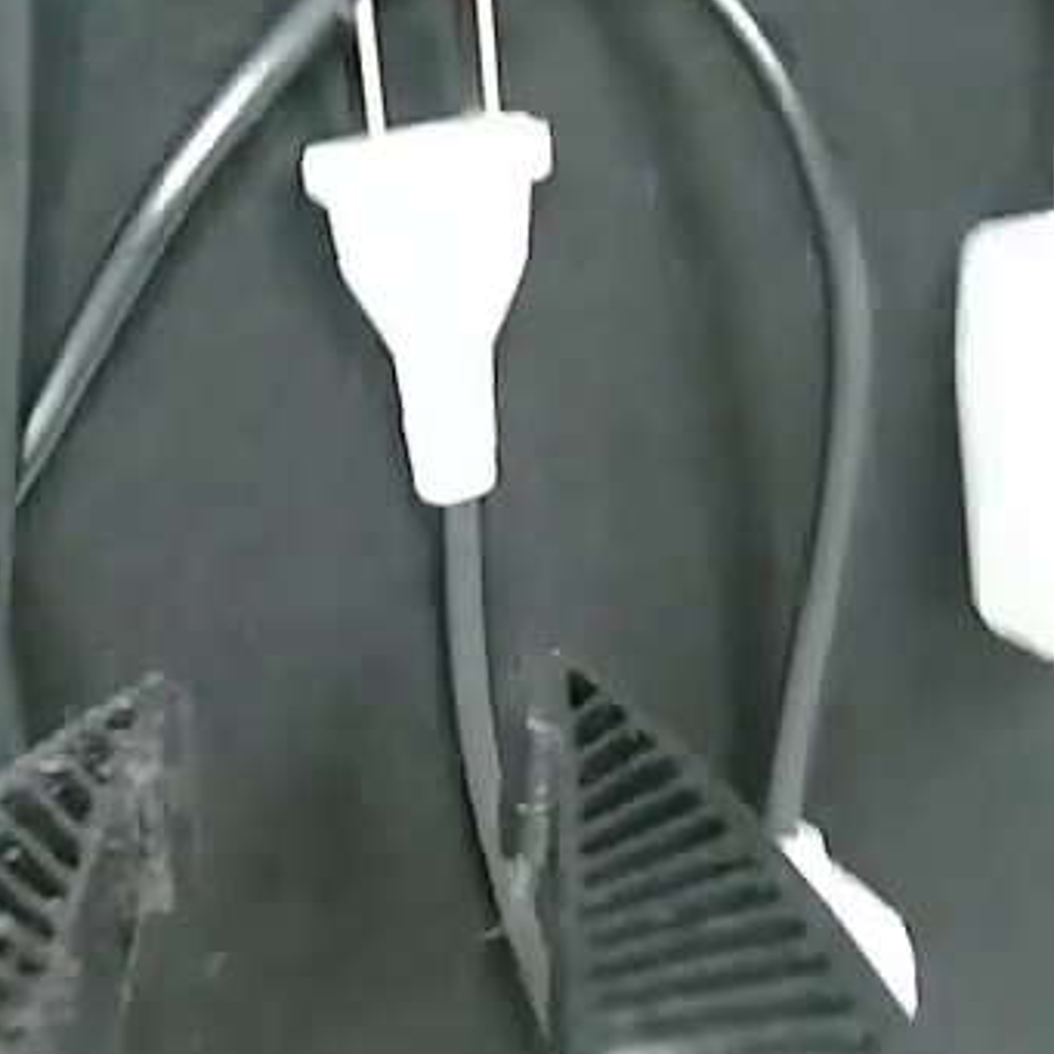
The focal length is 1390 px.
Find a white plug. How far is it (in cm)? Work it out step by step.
Position in the image: (425, 202)
Edges: (344, 275), (529, 206)
Size in pixels = sqrt((529 - 344)^2 + (275 - 206)^2) = 197 px
Real size ≈ 2.1 cm
Depth = focal length * real size / size in pixels = 1390 * 2.1 / 197 = 14.8 cm
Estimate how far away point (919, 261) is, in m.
0.163
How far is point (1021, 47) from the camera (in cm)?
15.8
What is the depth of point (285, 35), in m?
0.143
